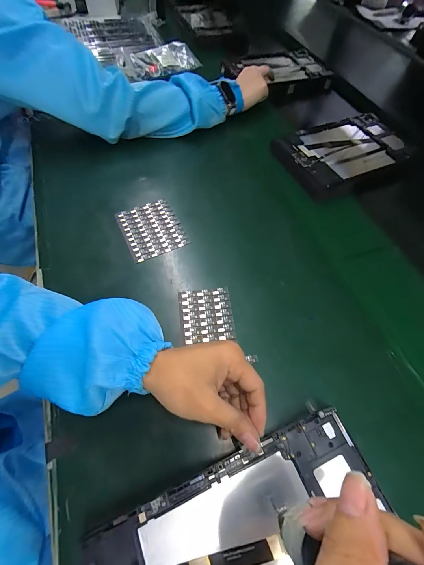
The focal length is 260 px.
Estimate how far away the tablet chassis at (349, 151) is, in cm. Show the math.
Edge pixels: (300, 166), (393, 132)
Actual size ≈ 19.2 cm
Apparent size = √((393 − 300)² + (166 − 132)²) = 99 px
Distance from the camera = focal length × actual size ÷ apparent size = 260 × 19.2 ÷ 99 = 50.4 cm
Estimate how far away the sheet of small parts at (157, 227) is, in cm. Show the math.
Edge pixels: (126, 243), (179, 221)
Actual size ≈ 8.7 cm
Apparent size = √((179 − 126)² + (243 − 221)²) = 57 px
Distance from the camera = focal length × actual size ÷ apparent size = 260 × 8.7 ÷ 57 = 39.7 cm
